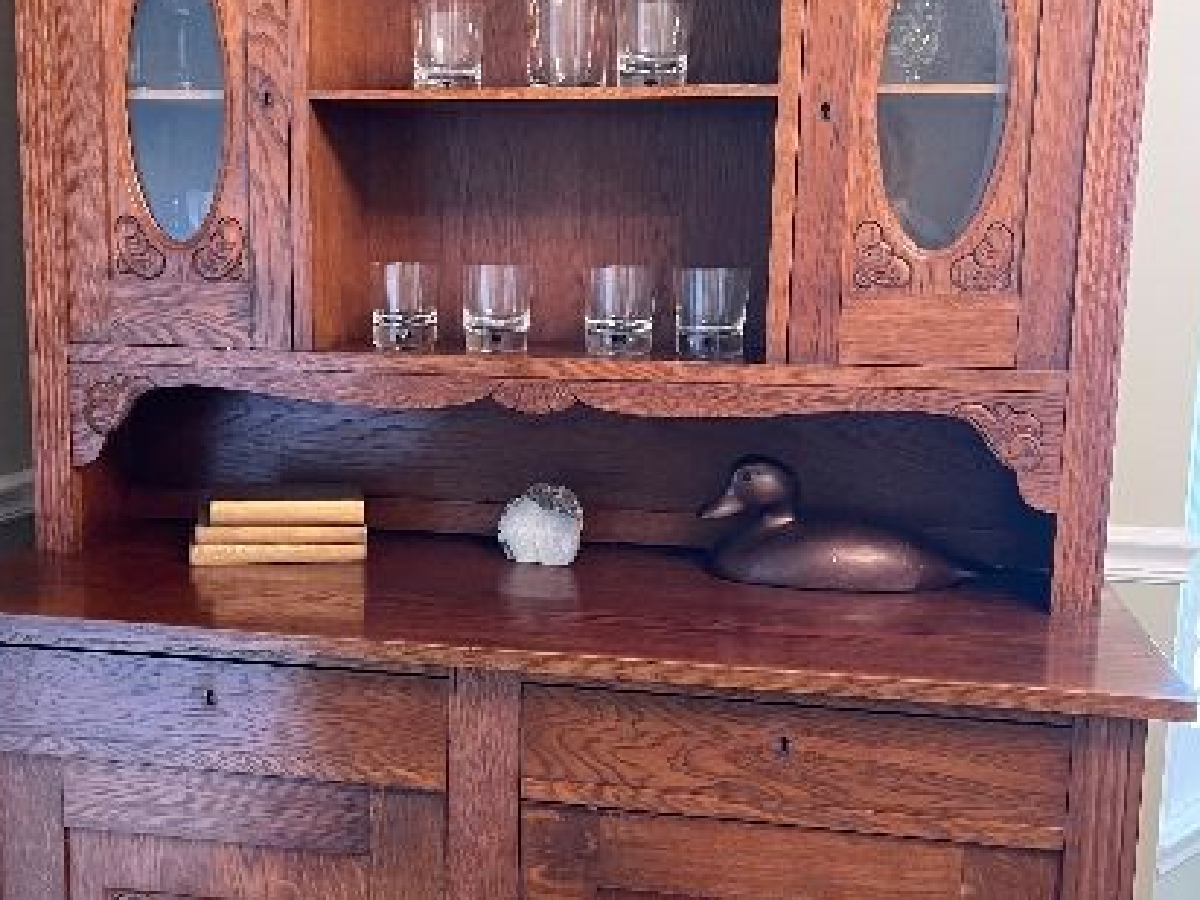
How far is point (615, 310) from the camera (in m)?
1.847
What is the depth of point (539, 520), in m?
1.944
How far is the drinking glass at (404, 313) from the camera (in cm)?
189.0
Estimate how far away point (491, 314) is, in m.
1.877
